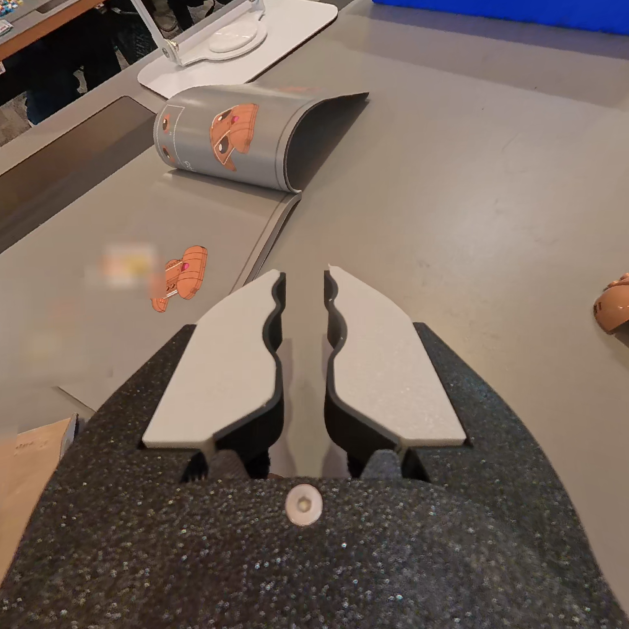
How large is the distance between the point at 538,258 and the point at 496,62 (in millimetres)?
205

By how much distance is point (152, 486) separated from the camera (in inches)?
2.25

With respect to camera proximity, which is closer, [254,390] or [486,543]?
[486,543]

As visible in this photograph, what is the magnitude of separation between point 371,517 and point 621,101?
326 millimetres

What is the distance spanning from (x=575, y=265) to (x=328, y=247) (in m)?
0.142

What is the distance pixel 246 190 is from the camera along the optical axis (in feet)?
0.767

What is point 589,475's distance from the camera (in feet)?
0.451

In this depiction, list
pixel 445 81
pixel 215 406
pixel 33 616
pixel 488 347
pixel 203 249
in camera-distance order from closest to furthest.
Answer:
pixel 33 616
pixel 215 406
pixel 488 347
pixel 203 249
pixel 445 81

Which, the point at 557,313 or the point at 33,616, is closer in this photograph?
the point at 33,616

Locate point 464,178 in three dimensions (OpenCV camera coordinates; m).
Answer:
(0.104, -0.096, 0.213)

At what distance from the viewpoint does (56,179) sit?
30.2 cm

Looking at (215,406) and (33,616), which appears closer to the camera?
(33,616)

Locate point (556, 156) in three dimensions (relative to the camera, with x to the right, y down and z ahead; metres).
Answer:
(0.163, -0.108, 0.207)

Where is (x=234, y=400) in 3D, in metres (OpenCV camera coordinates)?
(-0.019, 0.020, 0.072)

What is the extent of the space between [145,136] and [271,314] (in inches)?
12.80

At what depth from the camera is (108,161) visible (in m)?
0.299

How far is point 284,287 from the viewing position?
0.121 m

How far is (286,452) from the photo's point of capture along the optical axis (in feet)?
0.529

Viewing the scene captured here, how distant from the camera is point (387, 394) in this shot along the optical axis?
7.4 cm

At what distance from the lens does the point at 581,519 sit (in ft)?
0.435

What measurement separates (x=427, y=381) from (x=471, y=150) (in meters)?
0.217

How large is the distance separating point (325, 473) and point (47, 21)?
1.616 meters

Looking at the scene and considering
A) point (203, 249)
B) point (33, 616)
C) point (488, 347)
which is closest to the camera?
point (33, 616)
